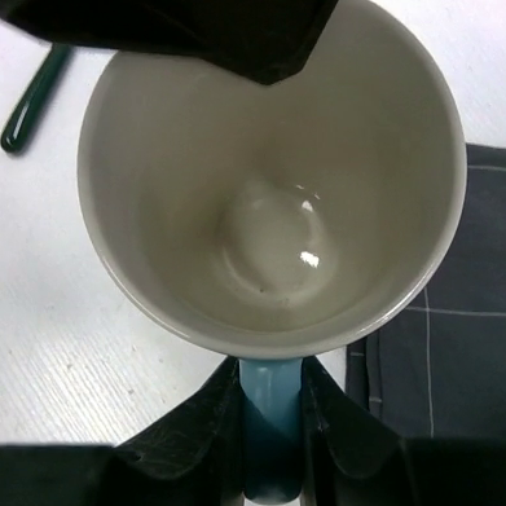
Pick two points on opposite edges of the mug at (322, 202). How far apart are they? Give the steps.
True span ≈ 7.6 cm
Opposite edges: (145, 312), (458, 119)
Apparent span = √((458 - 145)² + (312 - 119)²) = 368 px
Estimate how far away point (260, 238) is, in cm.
16.5
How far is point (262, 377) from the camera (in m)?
0.112
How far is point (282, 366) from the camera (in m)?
0.113
